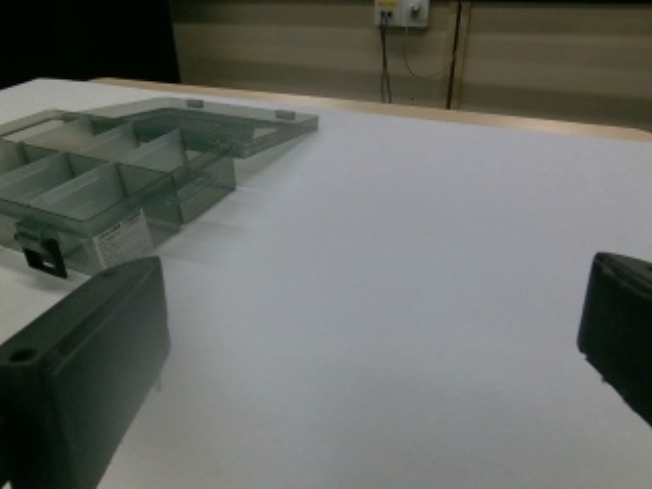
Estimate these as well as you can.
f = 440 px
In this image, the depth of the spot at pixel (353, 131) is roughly forty-three centimetres.
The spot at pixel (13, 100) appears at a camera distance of fifty-six centimetres.
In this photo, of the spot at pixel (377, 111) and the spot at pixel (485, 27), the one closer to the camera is the spot at pixel (377, 111).
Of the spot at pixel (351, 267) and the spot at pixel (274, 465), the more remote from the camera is the spot at pixel (351, 267).
